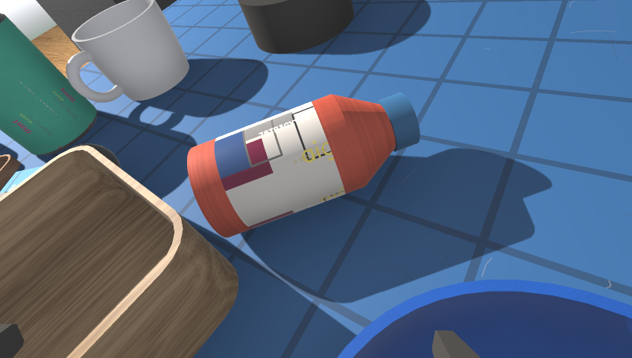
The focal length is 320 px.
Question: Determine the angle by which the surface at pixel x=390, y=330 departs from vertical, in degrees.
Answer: 2 degrees

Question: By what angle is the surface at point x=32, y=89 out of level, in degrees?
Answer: 90 degrees

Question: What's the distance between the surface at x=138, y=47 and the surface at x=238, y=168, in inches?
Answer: 8.9 in

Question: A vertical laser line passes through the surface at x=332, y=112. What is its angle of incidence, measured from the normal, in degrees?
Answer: 12 degrees

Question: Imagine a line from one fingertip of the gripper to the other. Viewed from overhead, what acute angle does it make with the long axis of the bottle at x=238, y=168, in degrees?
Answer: 15 degrees

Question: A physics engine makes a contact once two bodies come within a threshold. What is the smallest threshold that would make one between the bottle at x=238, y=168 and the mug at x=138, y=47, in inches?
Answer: 7.0 in

